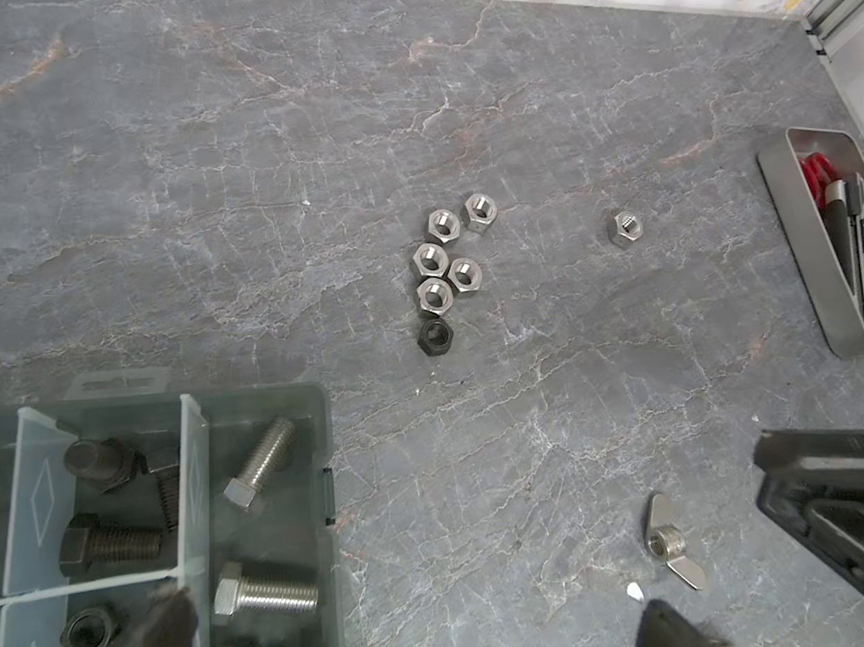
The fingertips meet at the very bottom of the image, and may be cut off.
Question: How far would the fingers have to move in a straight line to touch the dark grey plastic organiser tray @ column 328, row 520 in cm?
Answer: 14.7 centimeters

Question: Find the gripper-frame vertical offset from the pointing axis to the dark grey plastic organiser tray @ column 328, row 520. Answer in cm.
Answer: down by 8.6 centimeters

